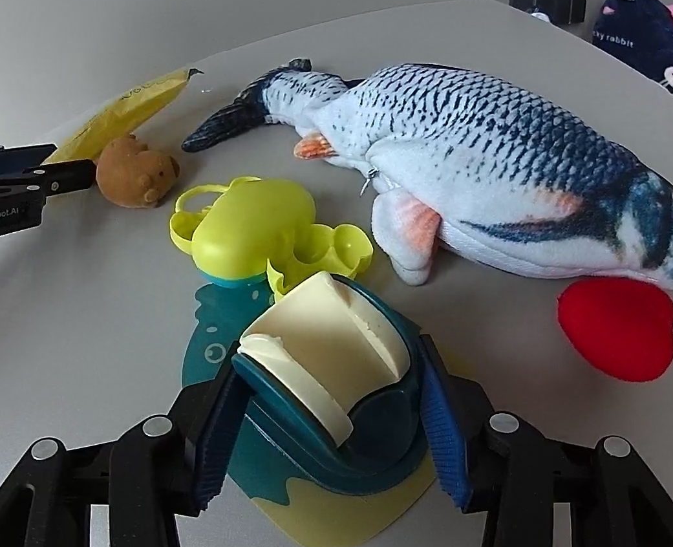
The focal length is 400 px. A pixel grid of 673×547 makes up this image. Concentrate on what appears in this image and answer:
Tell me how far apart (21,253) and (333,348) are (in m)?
0.214

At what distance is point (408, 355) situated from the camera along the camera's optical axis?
0.099 meters

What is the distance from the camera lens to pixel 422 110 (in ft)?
0.454

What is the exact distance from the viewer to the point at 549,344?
126 mm

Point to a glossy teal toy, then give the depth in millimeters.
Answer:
[331, 410], 83 millimeters

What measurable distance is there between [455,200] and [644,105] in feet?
0.748

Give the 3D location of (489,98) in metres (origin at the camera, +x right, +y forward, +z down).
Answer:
(0.057, 0.129, -0.064)

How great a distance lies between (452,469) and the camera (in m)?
0.072

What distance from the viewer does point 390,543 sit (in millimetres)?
97

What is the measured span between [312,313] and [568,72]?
0.931ft

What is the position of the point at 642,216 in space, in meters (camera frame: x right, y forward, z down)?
(0.103, 0.104, -0.017)

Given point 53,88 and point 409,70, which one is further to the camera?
point 53,88

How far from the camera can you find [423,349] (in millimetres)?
103

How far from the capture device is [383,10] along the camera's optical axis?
0.334 m

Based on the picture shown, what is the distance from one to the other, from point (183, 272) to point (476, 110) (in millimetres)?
134

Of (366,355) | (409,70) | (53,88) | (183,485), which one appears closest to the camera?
(183,485)

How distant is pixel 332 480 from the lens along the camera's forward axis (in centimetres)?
10.5
